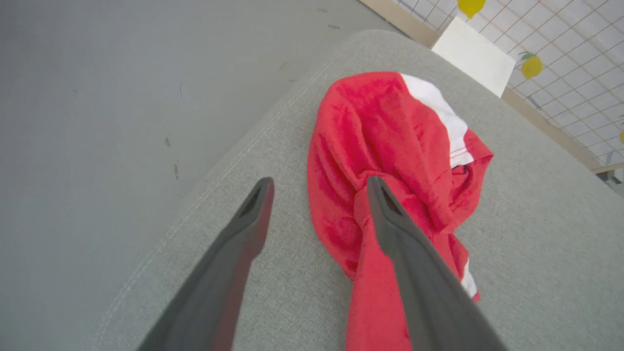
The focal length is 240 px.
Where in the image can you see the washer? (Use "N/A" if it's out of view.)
N/A

camera to point (x=302, y=99) distance pls
around 10.4 inches

